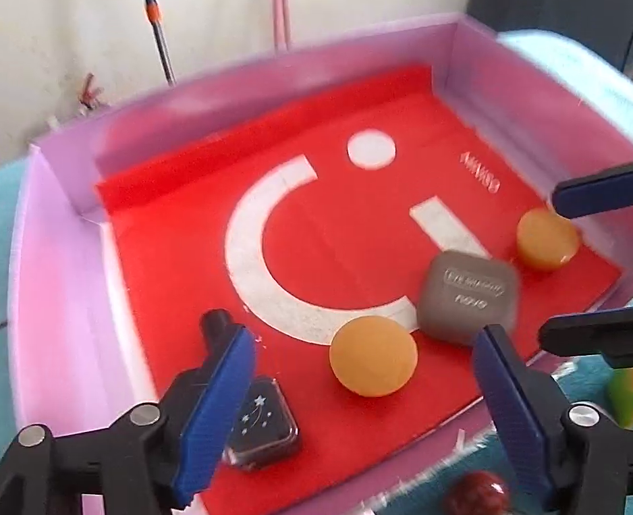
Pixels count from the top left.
- Give me the depth of the dark star-printed bottle at pixel (261, 422). Give it in mm.
- That's 156 millimetres.
- Estimate the real-world distance between the dark red bead at pixel (477, 497) and the dark star-printed bottle at pixel (261, 422). Give it in mm.
- Estimated: 89 millimetres.
- hey which is further back, pixel (475, 269) or the dark red bead at pixel (477, 497)
- Pixel (475, 269) is the more distant one.
- Say which is nearer to the lens: pixel (449, 131) or pixel (134, 173).
- Pixel (134, 173) is nearer the lens.
- how far away is pixel (86, 511) from the camera in this shot
Give it in mm.
- Pixel (86, 511) sits about 115 millimetres away.
